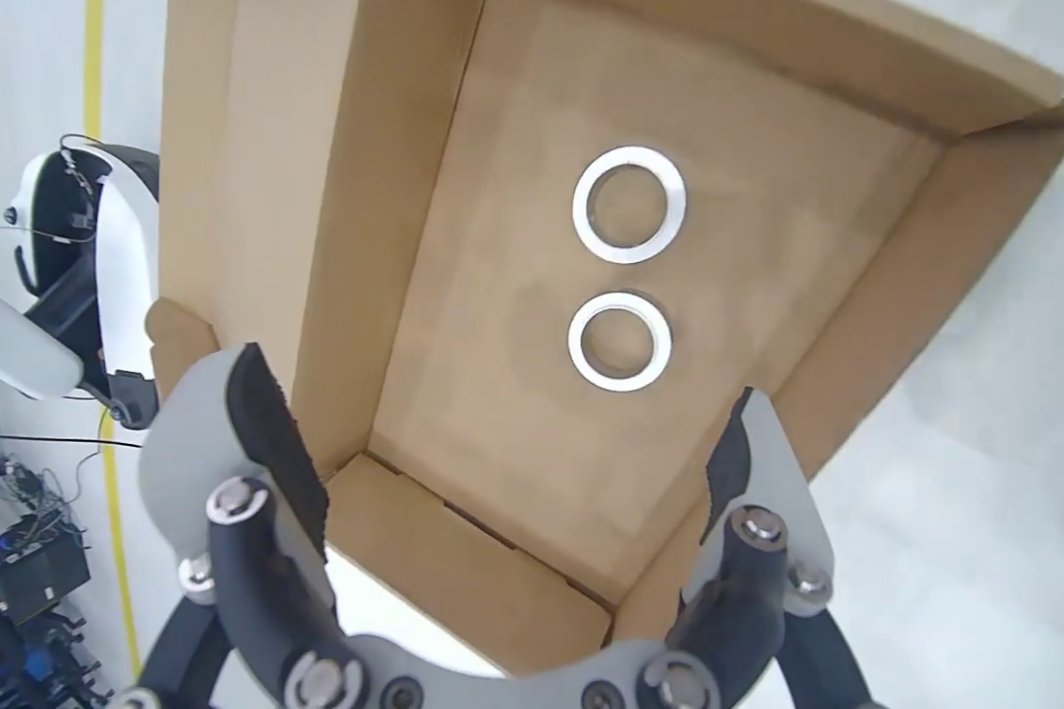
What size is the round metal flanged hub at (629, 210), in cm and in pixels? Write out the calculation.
Physical span ≈ 5.0 cm
Edges: (629, 145), (629, 263)
Span in pixels = 263 - 145 = 118 px
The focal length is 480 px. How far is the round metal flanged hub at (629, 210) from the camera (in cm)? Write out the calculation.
Depth = focal length · physical span / span in pixels = 480 · 5.0 / 118 = 20.3 cm
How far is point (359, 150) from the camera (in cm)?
21.9
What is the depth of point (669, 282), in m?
0.220
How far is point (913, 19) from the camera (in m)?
0.112
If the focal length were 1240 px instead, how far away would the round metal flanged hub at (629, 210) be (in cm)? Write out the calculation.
Depth = focal length · physical span / span in pixels = 1240 · 5.0 / 118 = 52.5 cm
